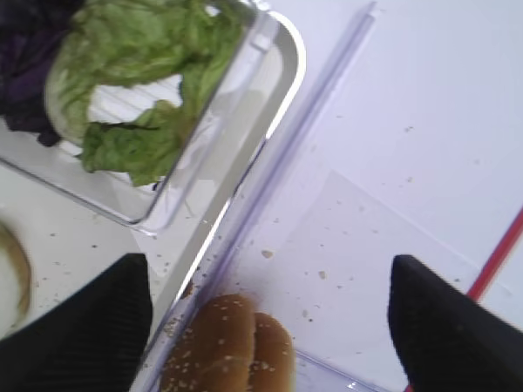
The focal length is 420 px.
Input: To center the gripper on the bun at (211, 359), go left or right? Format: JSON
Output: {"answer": "left"}
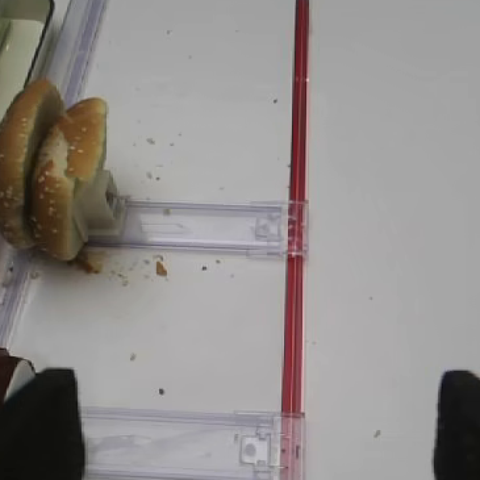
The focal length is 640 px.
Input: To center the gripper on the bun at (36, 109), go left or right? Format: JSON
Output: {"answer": "left"}
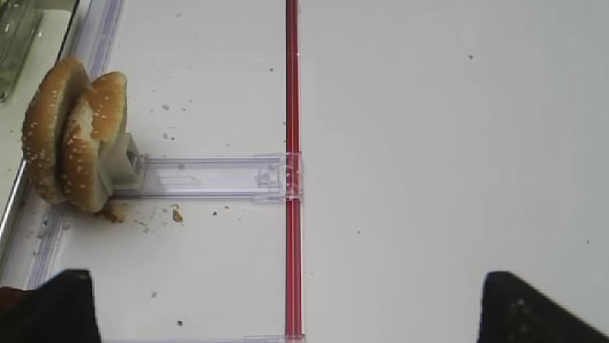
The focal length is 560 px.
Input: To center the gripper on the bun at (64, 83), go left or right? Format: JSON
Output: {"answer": "left"}
